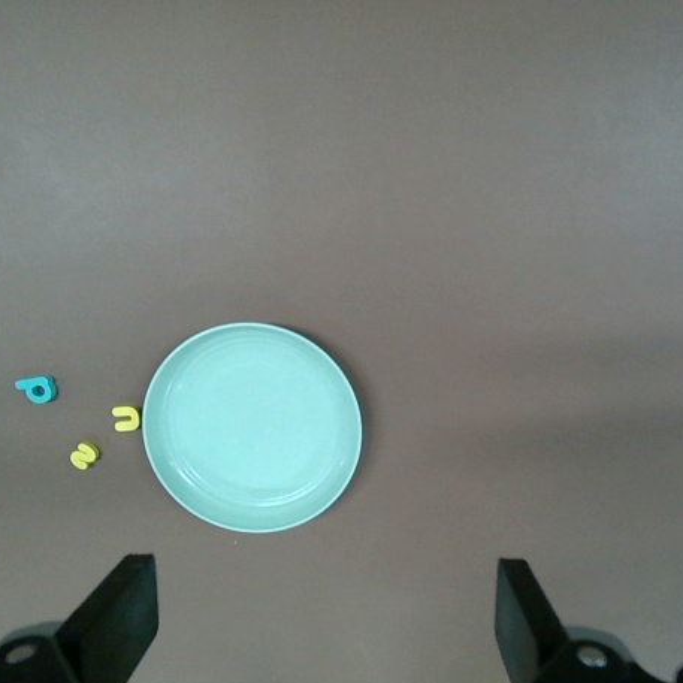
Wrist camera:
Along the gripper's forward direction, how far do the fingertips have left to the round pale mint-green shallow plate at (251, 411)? 14.7 in
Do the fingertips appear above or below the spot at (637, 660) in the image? Above
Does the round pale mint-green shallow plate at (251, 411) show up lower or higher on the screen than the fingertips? Higher
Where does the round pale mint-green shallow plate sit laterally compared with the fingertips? Left by 3.8 in
